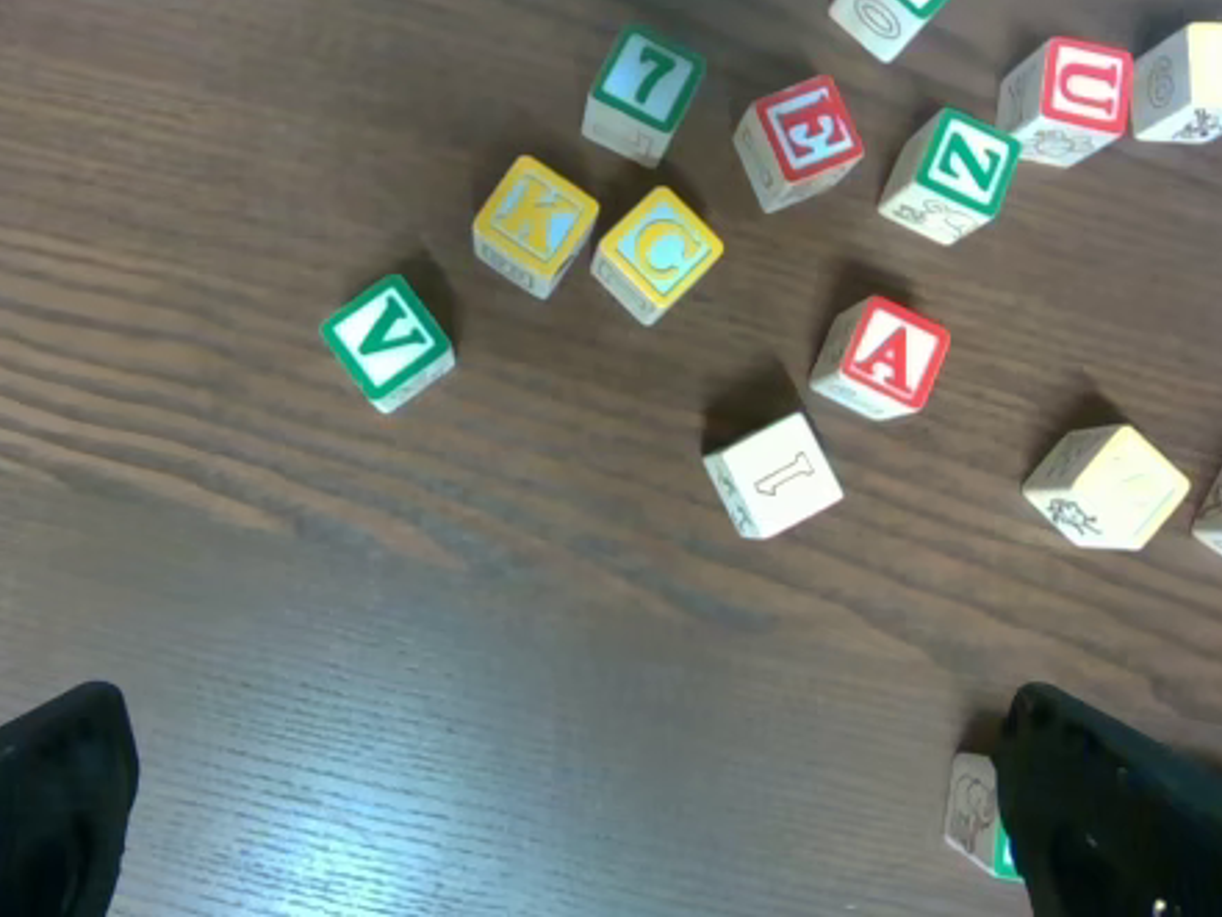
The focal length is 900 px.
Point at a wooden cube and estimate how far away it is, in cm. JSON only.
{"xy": [1109, 488], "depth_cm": 28.5}
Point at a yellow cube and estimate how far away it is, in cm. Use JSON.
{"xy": [658, 250], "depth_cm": 28.3}
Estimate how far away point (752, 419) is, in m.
0.310
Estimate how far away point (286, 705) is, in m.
0.290
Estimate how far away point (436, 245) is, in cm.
30.9
